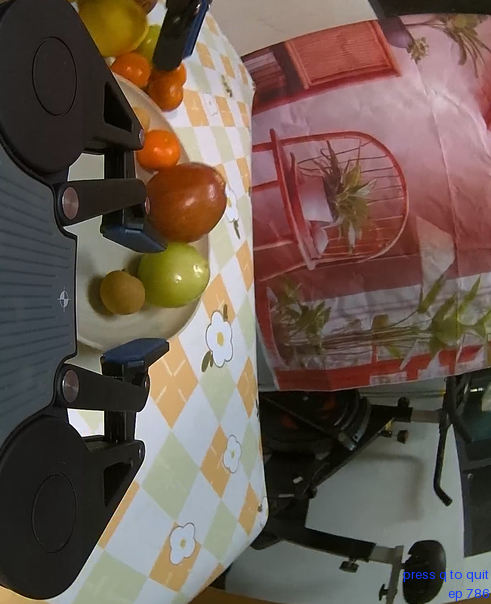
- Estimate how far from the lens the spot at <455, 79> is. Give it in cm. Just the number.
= 57.1
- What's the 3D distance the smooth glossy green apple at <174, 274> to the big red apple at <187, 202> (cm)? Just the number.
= 5.2
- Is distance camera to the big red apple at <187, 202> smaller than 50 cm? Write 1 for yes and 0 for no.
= 1
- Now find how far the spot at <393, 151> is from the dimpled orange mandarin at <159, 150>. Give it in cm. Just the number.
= 80.7
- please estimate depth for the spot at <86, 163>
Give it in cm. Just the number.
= 16.7
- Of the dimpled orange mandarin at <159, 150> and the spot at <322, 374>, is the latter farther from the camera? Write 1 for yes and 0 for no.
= 1
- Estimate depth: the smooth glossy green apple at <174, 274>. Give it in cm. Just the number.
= 19.1
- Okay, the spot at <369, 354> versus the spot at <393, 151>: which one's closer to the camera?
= spot at <393, 151>
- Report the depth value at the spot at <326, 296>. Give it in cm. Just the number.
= 103.0
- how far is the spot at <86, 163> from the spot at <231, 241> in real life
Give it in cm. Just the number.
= 22.6
